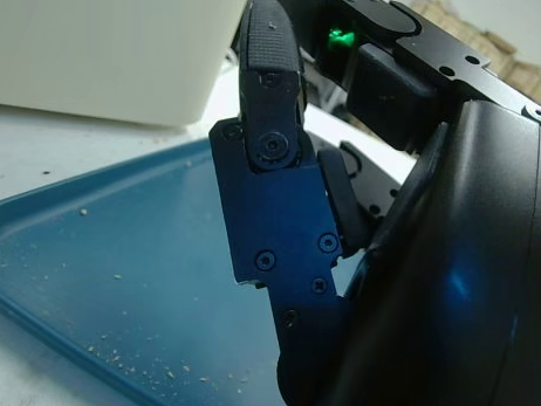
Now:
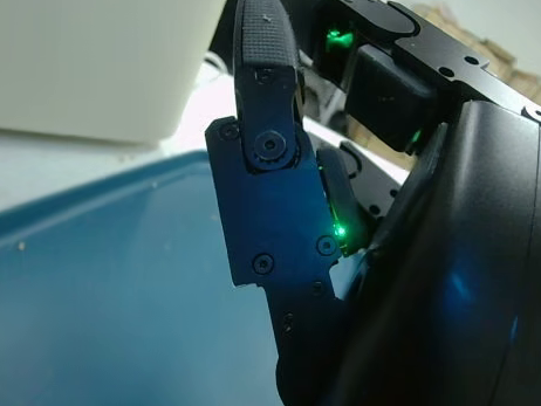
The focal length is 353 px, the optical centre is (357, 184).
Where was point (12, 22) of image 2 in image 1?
[61, 12]
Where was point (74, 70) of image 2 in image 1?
[114, 57]
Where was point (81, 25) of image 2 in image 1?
[121, 15]
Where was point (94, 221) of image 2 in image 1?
[140, 193]
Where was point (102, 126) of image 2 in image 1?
[136, 111]
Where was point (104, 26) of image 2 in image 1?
[141, 16]
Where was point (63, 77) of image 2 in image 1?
[104, 64]
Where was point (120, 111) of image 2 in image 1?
[152, 97]
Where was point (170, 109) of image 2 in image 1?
[196, 95]
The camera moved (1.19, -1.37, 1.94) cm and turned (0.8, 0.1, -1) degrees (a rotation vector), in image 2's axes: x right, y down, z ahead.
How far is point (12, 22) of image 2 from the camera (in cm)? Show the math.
Same point in image 1: (61, 12)
Lens distortion: too large to triangulate
Depth ≈ 17.2 cm
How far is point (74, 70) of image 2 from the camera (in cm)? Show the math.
Same point in image 1: (114, 57)
Lens distortion: small
Corrected for the turn = (114, 57) rotated by (-0.8, -0.1, 1) degrees = (117, 58)
Disparity in x = 117 - 74 = 43 px
Pixels from centre = 117 - 357 = -240 px
Depth = (focal length * move right - pixels from centre * move ahead) / disparity = (353 * 1.19 - (-240) * 1.94) / 43 = (420.07 - (-465.6)) / 43 = 885.67 / 43 = 20.6 cm
